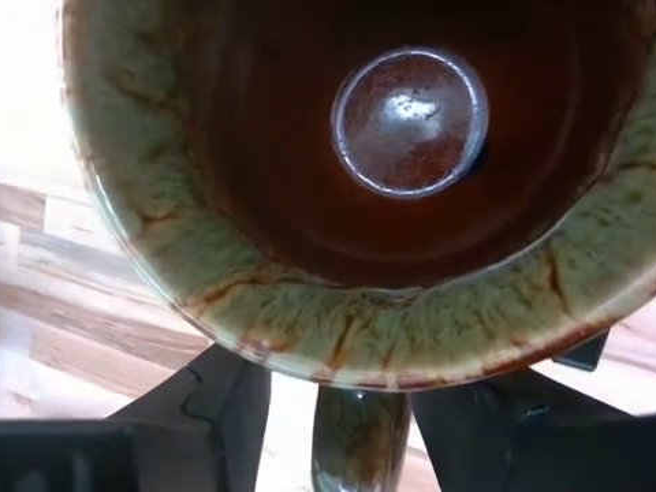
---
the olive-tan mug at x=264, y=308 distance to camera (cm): 6.5
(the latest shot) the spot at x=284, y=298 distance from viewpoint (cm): 6.6
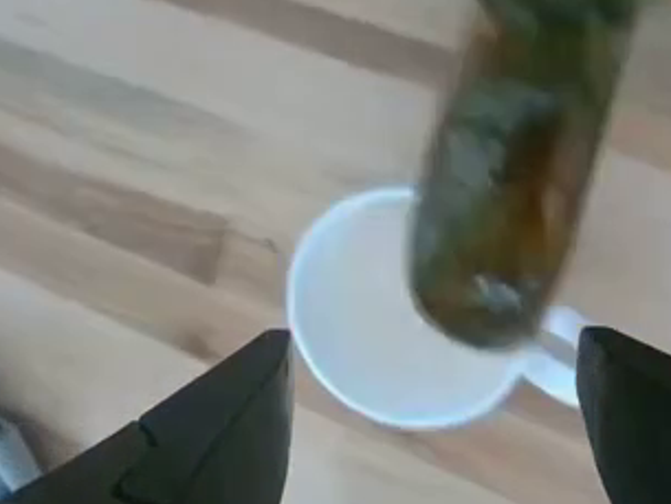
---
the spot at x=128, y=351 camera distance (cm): 41.2
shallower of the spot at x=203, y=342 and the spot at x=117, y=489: spot at x=117, y=489
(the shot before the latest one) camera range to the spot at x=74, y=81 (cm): 6.2
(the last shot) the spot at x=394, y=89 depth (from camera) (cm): 32.1
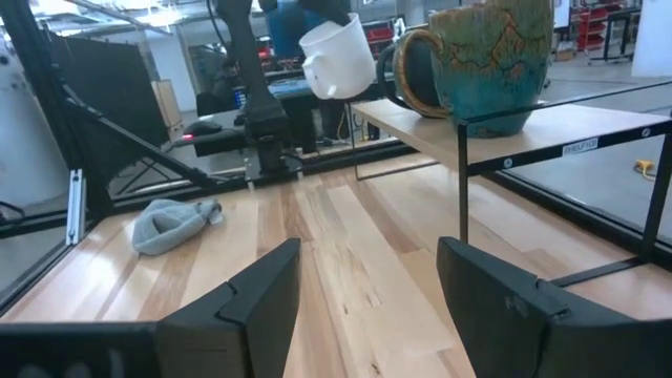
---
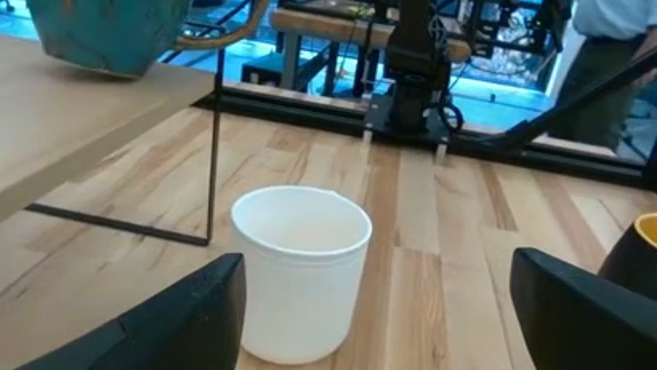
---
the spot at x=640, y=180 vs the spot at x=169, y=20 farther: spot at x=640, y=180
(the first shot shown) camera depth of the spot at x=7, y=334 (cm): 42.6
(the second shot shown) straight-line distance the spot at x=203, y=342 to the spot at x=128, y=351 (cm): 5.0
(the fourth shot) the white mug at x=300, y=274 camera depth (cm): 28.9
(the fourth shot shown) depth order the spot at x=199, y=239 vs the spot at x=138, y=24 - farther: spot at x=199, y=239
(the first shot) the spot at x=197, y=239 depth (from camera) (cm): 6.9
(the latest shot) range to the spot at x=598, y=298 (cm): 8.0
